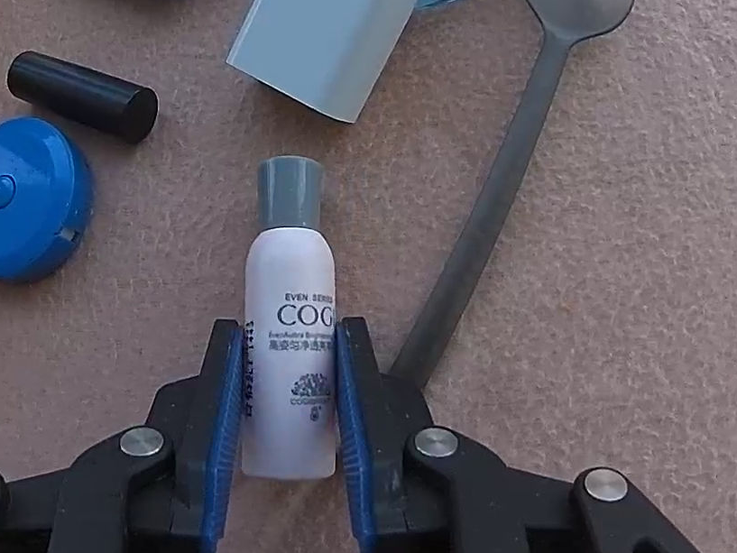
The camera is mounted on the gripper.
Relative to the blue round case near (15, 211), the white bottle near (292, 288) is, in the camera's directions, 3.1 in to the right, 0.6 in down and 1.2 in back.
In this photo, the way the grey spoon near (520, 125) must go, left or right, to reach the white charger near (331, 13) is left.
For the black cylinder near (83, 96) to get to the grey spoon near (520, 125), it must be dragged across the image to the right.
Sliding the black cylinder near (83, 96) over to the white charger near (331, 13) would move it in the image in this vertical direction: up.
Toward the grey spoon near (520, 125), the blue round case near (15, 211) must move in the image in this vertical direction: up.
